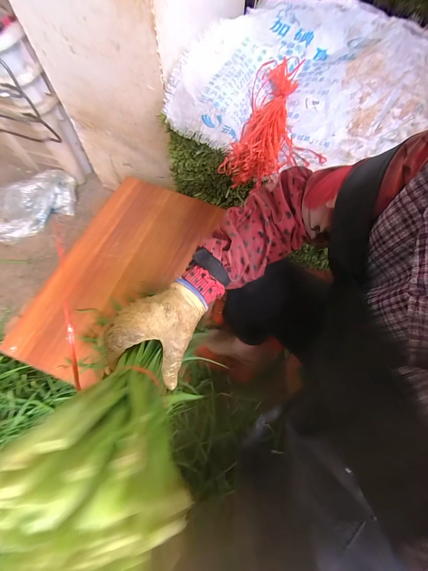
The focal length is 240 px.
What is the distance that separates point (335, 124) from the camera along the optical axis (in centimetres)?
67.3

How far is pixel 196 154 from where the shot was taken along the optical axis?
0.723m

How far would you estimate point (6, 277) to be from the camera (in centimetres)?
95.3

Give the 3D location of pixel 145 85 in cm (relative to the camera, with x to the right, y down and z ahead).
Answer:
(-17.7, -52.0, 63.6)

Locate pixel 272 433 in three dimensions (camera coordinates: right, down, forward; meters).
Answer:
(0.127, 0.317, 0.526)

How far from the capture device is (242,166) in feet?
1.900

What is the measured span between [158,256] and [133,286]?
0.100 metres

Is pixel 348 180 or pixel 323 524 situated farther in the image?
pixel 323 524

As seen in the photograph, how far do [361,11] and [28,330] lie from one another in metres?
1.451

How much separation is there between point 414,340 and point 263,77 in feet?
2.791

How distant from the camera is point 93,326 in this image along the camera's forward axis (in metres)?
0.551

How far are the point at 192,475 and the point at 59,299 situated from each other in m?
0.597

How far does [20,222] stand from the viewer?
97.8 centimetres

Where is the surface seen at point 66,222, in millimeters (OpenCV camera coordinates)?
(-632, -269, 1048)

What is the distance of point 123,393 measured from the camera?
0.614 feet

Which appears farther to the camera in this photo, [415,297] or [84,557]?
[415,297]

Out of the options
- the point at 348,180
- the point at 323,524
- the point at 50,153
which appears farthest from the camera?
the point at 50,153

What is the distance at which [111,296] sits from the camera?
1.903 feet

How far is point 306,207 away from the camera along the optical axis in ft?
1.078

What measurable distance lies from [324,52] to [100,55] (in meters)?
0.711

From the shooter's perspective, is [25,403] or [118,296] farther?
[25,403]

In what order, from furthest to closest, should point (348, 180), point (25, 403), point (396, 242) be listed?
1. point (25, 403)
2. point (348, 180)
3. point (396, 242)

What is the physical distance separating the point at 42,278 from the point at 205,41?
0.945 meters
